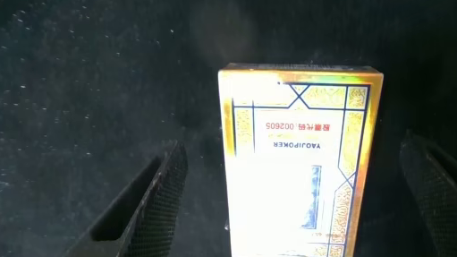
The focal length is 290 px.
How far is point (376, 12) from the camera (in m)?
0.110
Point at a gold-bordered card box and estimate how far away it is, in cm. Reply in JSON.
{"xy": [297, 161], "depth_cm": 12.0}
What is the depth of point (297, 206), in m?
0.131
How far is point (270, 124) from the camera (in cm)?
11.4
